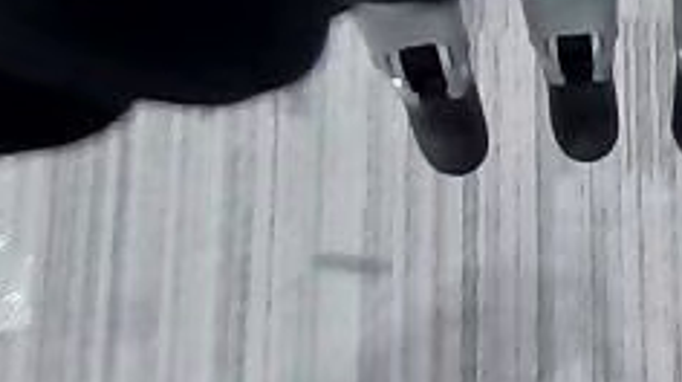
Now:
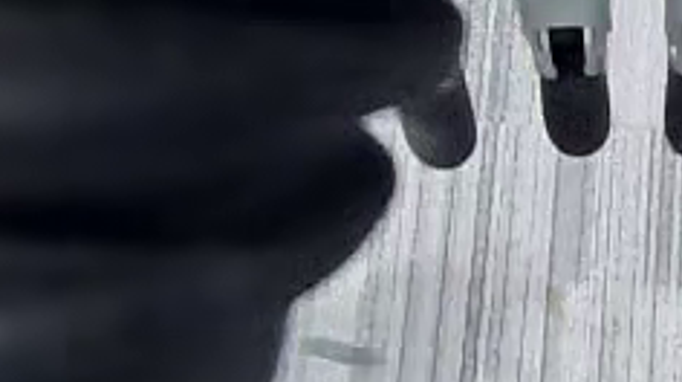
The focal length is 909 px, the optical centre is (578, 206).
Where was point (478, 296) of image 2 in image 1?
[471, 197]
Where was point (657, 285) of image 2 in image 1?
[641, 170]
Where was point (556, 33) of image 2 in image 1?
on the gripper
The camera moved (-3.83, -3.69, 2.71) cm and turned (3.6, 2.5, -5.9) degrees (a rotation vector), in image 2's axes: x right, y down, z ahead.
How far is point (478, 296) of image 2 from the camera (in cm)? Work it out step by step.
In image 1: (471, 197)
Lens distortion: small
Without the rotation = (471, 197) rotated by (-3.6, -2.5, 5.9) degrees = (429, 241)
Disparity in y = 241 − 296 = -55 px
Pixels from centre = 241 − 206 = 35 px
Depth = (focal length × move down − pixels from centre × move ahead) ÷ disparity = (909 × (-3.69) − 35 × 2.71) ÷ (-55) = (-3354.21 − 94.85) ÷ (-55) = -3449.06 ÷ (-55) = 62.7 cm
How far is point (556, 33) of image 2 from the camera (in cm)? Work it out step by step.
In image 1: it moves with the camera, so can't triangulate
Depth by eye ≈ 15.9 cm
